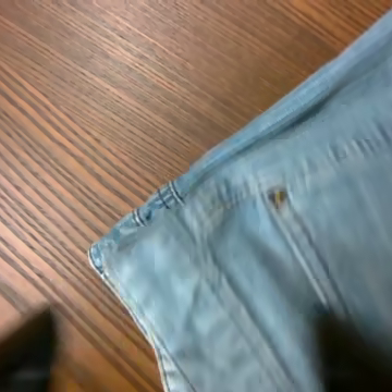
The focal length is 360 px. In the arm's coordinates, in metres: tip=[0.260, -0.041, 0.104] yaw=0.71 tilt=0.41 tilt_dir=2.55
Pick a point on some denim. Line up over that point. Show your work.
Denim: at (364, 196)
Going straight down, the gripper lands at: (210, 241)
Gap right in the image ≈ 0.086 m
Gap up in the image ≈ 0.029 m
Image right, in the arm's axes = (cos(yaw), sin(yaw)) = (cos(0.71), sin(0.71)) = (0.758, 0.652)
Image up, in the arm's axes = (-sin(yaw), cos(yaw)) = (-0.652, 0.758)
Move = gap right * image right + gap up * image up = 0.086 * (0.758, 0.652) + 0.029 * (-0.652, 0.758) = (0.046, 0.078) m
Goal = tip + move = (0.260, -0.041) + (0.046, 0.078) = (0.306, 0.037) m
Distance to move = sqrt(0.046^2 + 0.078^2) = 0.091 m
Lined up before moving (within 0.02 m)? 0.091 >= 0.02, so no
